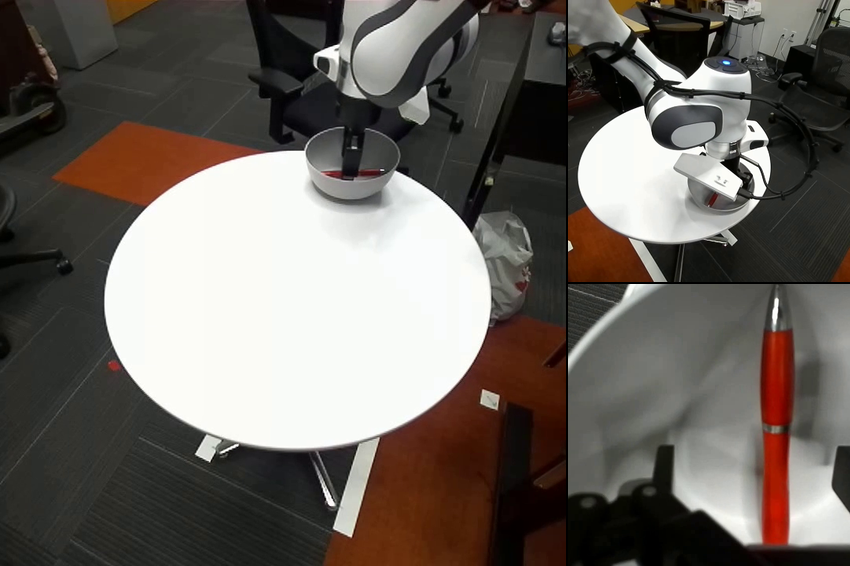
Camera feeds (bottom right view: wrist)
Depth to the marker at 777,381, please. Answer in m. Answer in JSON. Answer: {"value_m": 0.144}
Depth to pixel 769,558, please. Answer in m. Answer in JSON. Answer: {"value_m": 0.091}
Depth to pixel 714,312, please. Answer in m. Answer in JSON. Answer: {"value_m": 0.126}
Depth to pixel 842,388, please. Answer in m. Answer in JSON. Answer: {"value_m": 0.165}
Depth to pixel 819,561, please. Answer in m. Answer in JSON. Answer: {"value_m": 0.093}
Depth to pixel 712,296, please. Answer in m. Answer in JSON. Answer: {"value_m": 0.115}
